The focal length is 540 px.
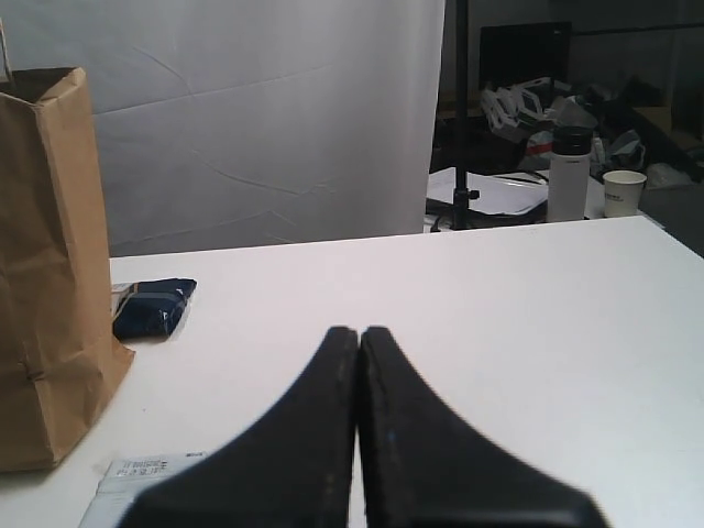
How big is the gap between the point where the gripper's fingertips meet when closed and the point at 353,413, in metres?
0.02

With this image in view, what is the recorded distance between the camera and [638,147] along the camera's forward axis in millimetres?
2917

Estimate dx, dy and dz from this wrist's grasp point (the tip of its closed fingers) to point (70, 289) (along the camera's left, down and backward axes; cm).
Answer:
(19.1, -0.2, -25.1)

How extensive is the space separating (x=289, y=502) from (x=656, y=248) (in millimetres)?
672

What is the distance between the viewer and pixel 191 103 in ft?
3.21

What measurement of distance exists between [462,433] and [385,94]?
37.23 inches

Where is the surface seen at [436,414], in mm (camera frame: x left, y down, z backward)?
(-13, 25, -80)

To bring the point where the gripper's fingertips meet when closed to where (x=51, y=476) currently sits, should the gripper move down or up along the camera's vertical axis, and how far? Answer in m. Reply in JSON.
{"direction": "down", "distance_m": 0.128}

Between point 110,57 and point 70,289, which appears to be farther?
point 110,57

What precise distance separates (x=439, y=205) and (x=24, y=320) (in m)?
0.86

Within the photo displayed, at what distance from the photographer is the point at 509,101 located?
10.526ft

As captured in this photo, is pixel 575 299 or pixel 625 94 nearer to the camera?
pixel 575 299

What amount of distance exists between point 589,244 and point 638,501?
36.5cm

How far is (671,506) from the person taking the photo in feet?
1.07

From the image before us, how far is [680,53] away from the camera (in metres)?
2.94

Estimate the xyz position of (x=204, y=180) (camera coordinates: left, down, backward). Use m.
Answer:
(0.278, -0.117, -1.029)

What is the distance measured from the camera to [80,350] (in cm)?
38.4

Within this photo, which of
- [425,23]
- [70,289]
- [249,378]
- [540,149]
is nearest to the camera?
[70,289]

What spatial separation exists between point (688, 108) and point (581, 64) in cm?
62.6

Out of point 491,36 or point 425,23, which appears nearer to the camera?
point 425,23

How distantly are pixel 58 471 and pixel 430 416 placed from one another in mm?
396

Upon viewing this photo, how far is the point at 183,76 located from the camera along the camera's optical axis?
961 mm

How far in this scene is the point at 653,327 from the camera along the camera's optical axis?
0.49 meters

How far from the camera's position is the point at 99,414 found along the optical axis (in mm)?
419

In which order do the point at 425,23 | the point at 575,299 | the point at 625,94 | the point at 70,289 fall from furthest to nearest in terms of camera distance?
the point at 625,94
the point at 425,23
the point at 575,299
the point at 70,289

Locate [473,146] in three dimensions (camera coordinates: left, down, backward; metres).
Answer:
(-0.694, -0.544, -3.073)

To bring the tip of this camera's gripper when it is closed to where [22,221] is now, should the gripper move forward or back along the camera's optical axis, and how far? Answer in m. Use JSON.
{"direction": "forward", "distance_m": 0.226}
